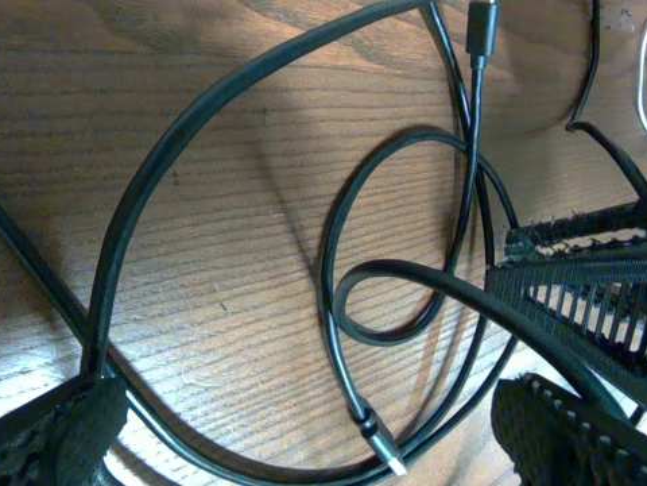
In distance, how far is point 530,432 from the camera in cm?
8.9

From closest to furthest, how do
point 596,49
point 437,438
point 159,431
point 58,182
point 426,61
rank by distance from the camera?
1. point 58,182
2. point 159,431
3. point 426,61
4. point 437,438
5. point 596,49

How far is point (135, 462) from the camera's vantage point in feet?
0.429

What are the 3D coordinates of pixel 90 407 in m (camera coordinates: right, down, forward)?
(-0.047, 0.033, 0.087)

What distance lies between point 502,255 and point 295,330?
14.5 centimetres

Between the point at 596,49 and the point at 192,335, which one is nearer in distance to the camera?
the point at 192,335

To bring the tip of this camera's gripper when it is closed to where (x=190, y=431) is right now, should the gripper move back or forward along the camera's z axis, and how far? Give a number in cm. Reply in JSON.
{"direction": "forward", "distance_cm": 4.6}

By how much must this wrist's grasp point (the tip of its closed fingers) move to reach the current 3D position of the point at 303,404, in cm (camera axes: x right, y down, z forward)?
(-0.4, 2.9, 7.5)

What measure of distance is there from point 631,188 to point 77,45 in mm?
415

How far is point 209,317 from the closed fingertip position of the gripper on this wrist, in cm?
5.9

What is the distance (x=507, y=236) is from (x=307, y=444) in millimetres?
145

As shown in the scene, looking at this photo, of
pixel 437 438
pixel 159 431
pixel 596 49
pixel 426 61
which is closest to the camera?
pixel 159 431

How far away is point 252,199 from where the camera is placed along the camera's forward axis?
5.84 inches

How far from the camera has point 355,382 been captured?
0.613ft

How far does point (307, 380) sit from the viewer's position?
0.171m

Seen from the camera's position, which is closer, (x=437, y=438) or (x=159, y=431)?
(x=159, y=431)

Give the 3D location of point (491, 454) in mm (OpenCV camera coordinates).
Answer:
(101, 127, 265)

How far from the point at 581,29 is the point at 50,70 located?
1.037 ft

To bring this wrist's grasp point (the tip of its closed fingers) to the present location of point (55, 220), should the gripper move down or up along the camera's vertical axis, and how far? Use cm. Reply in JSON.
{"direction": "up", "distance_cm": 4.0}

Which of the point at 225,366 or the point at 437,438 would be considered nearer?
the point at 225,366

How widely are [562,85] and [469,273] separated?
145 mm

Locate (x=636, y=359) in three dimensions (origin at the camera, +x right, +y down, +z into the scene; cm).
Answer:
(11.5, 4.3, 16.2)

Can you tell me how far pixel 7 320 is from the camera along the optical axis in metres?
0.107

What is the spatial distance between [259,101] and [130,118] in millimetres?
43

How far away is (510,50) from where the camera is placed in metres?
0.239

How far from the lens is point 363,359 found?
18.9 centimetres

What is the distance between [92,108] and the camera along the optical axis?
0.378 ft
